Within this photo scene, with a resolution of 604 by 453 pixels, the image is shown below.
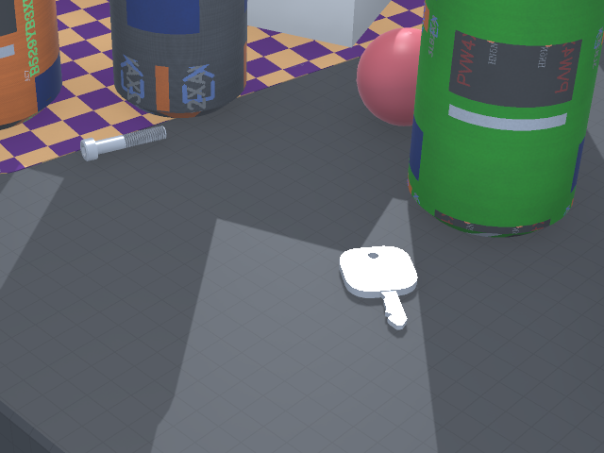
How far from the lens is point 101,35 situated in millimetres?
633

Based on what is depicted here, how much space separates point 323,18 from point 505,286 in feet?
0.676

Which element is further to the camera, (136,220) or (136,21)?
(136,21)

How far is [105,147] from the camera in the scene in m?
0.538

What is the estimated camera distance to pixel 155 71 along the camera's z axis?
0.551 meters

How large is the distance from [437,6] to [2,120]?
19.9cm

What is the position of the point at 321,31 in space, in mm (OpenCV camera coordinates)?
(10, -96, 634)

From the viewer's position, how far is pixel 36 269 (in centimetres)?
47.7

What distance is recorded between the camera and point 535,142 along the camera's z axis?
0.473 m

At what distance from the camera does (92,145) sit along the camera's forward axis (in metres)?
0.534

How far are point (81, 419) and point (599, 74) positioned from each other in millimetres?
327

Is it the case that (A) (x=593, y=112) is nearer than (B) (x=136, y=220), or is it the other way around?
(B) (x=136, y=220)

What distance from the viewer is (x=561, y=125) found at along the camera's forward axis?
47.3 centimetres

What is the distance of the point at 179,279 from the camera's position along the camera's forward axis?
1.558ft

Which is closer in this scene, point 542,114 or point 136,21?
point 542,114

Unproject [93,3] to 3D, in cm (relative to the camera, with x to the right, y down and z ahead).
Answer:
(-10.7, -11.5, 66.3)

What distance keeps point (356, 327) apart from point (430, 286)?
38mm
